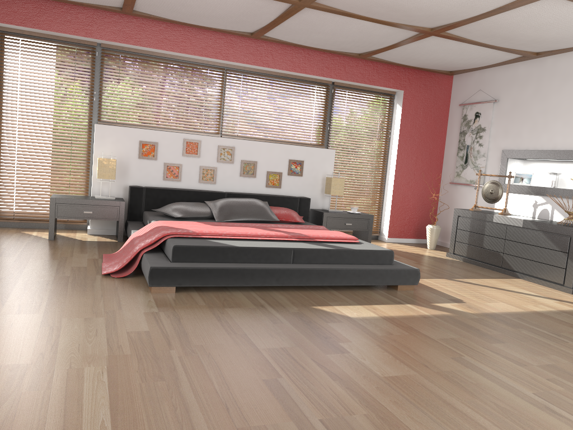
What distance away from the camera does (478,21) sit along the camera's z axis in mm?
4435

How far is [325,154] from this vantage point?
20.9 feet

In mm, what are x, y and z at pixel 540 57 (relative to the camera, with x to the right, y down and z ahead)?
(2914, -1798, 5686)

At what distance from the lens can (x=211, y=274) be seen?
346 centimetres

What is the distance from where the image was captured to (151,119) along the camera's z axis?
580 centimetres

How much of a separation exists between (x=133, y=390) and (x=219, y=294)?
1534 mm

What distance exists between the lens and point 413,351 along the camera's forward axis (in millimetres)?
2676

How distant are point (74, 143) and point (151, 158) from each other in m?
0.87

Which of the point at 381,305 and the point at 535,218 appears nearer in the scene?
the point at 381,305

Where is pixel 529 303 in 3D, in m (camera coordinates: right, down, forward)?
(1.98, 0.72, 4.04)

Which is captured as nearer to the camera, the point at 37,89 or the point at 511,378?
the point at 511,378

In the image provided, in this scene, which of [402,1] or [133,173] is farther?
[133,173]

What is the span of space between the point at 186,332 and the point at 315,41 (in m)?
3.91

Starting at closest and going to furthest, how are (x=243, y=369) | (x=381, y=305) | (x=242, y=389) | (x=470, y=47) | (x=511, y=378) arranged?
(x=242, y=389), (x=243, y=369), (x=511, y=378), (x=381, y=305), (x=470, y=47)

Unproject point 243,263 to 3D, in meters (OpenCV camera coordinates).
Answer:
(-0.32, 0.36, 3.67)

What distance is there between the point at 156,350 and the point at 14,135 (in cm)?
406

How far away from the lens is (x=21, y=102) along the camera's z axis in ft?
17.3

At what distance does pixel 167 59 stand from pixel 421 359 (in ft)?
15.1

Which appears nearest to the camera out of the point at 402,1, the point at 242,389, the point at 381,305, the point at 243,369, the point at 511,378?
the point at 242,389

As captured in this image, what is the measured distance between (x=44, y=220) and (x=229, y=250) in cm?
294

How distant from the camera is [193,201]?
18.5 ft

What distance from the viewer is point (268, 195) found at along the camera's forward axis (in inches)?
235

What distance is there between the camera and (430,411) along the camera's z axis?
2.01 meters
